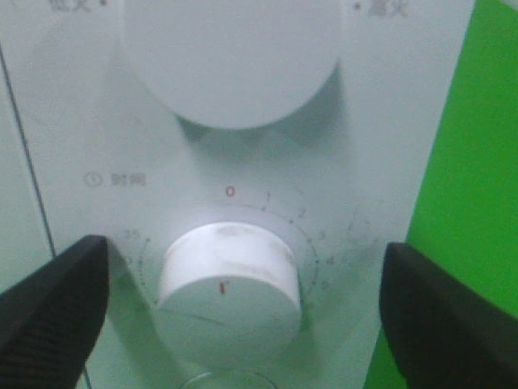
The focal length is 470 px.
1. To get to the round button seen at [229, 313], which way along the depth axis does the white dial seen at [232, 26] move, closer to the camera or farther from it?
farther
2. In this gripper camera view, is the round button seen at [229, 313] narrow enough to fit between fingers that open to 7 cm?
yes
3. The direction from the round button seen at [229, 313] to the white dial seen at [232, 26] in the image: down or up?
up
